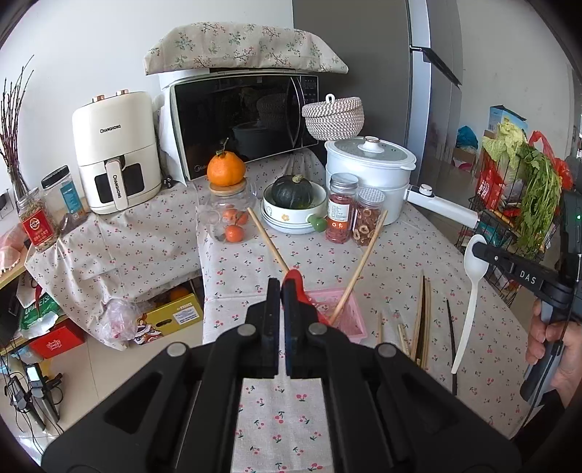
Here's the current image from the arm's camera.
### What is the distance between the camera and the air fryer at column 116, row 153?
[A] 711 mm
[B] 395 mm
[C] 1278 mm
[B]

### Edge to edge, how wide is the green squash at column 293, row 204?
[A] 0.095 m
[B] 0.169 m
[A]

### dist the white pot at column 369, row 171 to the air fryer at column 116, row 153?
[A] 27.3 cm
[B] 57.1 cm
[B]

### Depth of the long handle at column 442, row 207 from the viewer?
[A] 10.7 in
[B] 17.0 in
[B]

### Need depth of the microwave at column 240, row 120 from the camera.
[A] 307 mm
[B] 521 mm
[B]

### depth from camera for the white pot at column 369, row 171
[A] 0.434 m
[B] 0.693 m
[A]

